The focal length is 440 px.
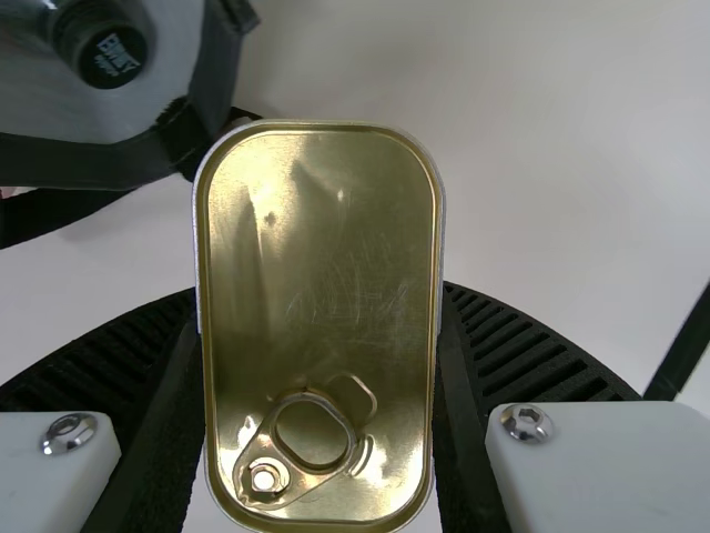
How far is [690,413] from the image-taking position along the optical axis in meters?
0.063

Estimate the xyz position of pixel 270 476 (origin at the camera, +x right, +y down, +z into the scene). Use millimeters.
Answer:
(-19, 46, 94)

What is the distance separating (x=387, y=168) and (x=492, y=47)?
0.213 meters

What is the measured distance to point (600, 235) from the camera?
0.257m

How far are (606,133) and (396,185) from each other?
0.745 feet

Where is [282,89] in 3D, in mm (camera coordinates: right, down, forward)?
(-43, -103, 254)

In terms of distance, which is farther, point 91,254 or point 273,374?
point 91,254

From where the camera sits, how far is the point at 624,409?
0.065m

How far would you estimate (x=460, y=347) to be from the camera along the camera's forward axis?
0.089 meters

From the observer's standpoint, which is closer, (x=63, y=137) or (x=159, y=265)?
(x=63, y=137)

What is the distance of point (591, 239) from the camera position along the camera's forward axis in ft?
0.842

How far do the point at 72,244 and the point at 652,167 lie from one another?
34.5 cm

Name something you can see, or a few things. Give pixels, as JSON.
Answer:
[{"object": "pull ring", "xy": [312, 433]}]

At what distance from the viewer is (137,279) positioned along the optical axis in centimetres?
25.0

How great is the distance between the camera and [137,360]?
3.37 inches

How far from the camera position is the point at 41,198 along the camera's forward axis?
0.226m

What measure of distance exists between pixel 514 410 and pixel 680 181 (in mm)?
267

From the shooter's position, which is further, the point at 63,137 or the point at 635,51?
the point at 635,51
